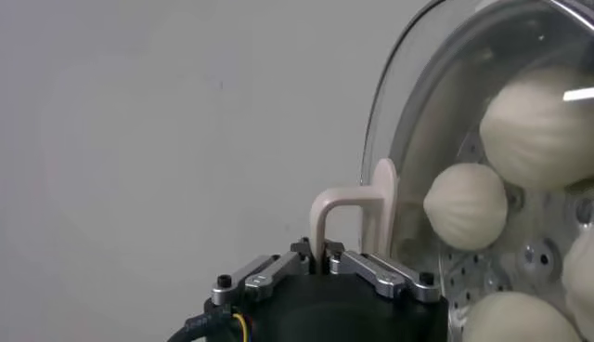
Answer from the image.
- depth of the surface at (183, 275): 20.2 inches
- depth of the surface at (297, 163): 20.4 inches
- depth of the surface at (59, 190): 19.4 inches
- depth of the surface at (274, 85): 20.0 inches
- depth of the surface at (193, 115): 19.7 inches
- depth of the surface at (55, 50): 19.0 inches
